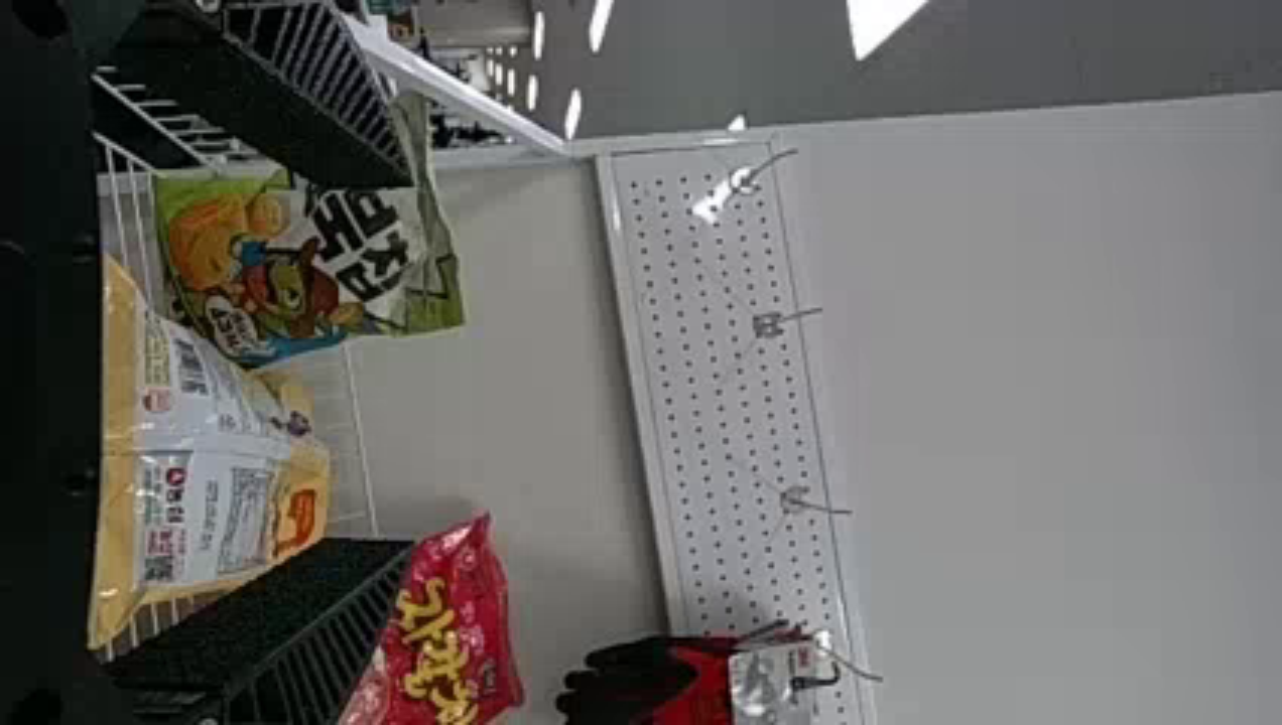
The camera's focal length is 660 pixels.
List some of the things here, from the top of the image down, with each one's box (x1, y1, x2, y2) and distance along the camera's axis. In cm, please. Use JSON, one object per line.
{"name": "green snack bag", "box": [154, 94, 463, 369], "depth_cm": 43.8}
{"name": "white pegboard panel", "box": [599, 145, 874, 725], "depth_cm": 65.1}
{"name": "metal pegboard hook", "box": [729, 148, 801, 196], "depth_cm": 66.3}
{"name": "yellow snack bag", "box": [88, 260, 330, 649], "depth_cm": 35.3}
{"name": "metal pegboard hook", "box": [753, 308, 822, 338], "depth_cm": 66.5}
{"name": "metal pegboard hook", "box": [780, 486, 853, 517], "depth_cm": 66.0}
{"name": "red snack bag", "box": [339, 517, 523, 725], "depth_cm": 53.7}
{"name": "red and black glove", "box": [556, 637, 735, 725], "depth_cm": 55.4}

